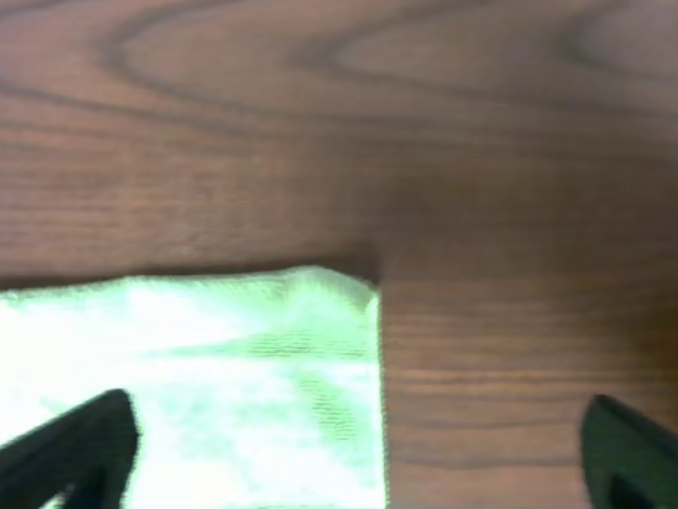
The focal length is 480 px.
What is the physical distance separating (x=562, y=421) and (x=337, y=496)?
0.347ft

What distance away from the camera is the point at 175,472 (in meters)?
0.207

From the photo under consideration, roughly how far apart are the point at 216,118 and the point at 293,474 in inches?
6.83

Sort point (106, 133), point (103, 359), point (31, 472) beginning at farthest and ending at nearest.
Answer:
point (106, 133) > point (103, 359) > point (31, 472)

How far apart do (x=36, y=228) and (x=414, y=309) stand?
184 mm

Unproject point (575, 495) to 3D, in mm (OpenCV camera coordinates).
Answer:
(104, 105, 204)

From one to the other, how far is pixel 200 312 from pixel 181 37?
14.6 cm

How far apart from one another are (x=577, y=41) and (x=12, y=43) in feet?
0.982

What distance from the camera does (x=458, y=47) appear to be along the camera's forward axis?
25.2cm

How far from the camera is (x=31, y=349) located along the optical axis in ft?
0.719

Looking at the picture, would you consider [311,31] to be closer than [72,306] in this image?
No

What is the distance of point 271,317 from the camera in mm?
219

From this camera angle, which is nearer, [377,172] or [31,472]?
[31,472]

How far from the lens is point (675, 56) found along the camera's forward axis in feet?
0.819

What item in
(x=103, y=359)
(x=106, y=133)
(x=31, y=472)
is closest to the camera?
(x=31, y=472)

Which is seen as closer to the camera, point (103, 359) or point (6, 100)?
point (103, 359)

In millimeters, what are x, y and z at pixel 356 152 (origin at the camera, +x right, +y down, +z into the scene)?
(9, -51, 239)

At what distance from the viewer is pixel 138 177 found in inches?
9.31

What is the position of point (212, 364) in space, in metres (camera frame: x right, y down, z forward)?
(-0.057, 0.050, 0.217)

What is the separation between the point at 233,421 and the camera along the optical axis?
21.2 centimetres

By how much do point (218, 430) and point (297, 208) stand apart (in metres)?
0.108

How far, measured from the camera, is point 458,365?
8.52 inches

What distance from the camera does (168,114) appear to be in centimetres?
24.4
